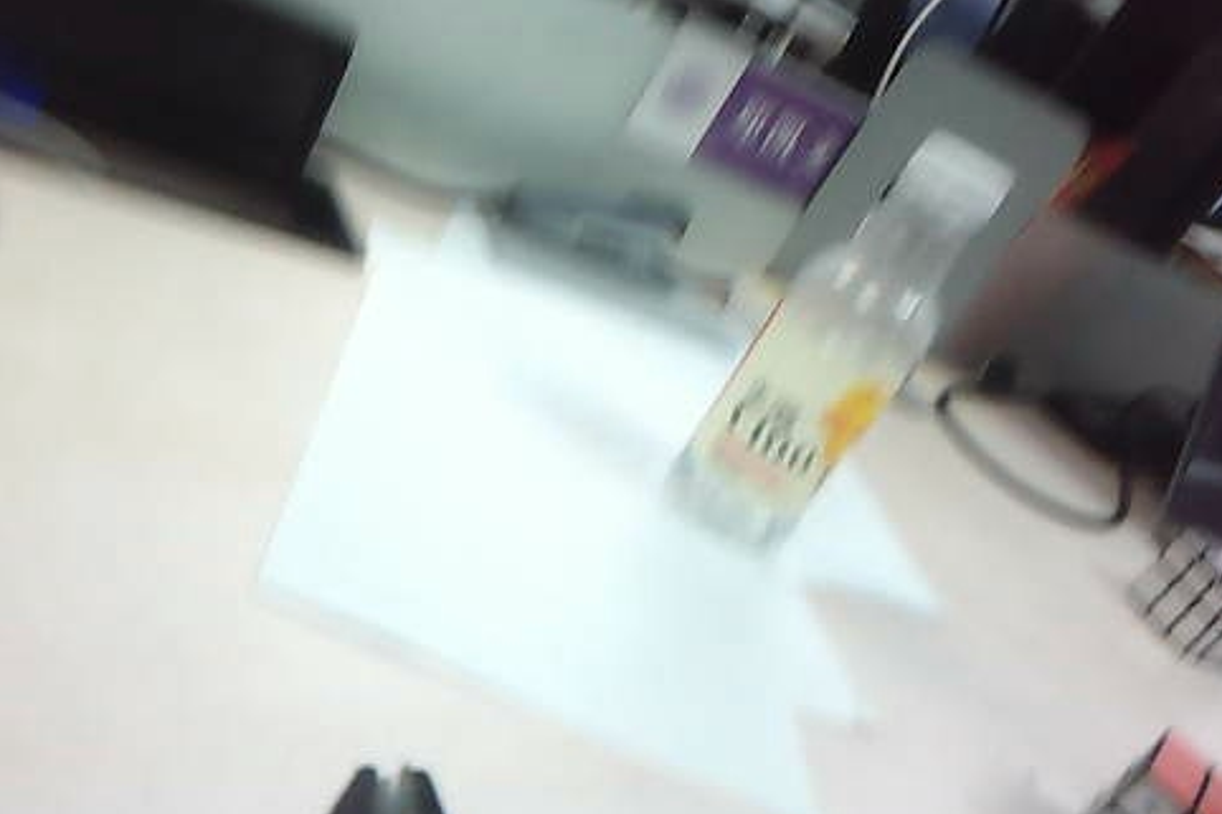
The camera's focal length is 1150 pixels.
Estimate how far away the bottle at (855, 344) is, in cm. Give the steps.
True size ≈ 6.1 cm
Edges: (784, 298), (905, 376)
Size in pixels = √((905 - 784)² + (376 - 298)²) = 144 px
Depth = focal length · true size / size in pixels = 1150 · 6.1 / 144 = 48.7 cm
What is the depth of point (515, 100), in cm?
73.9
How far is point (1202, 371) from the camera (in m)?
1.10
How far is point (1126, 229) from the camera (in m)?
1.09
